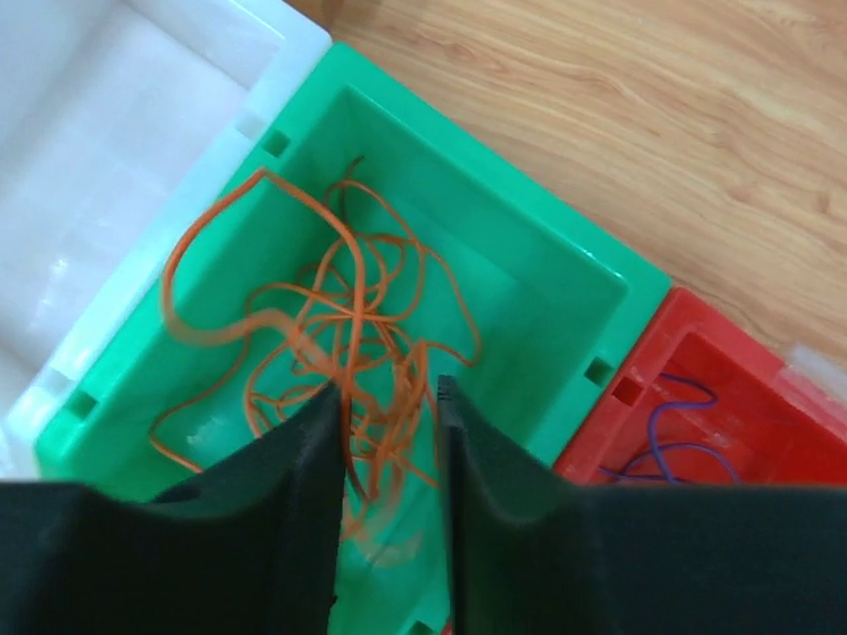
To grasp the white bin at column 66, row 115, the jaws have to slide left.
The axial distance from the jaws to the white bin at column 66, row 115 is 13.0cm.
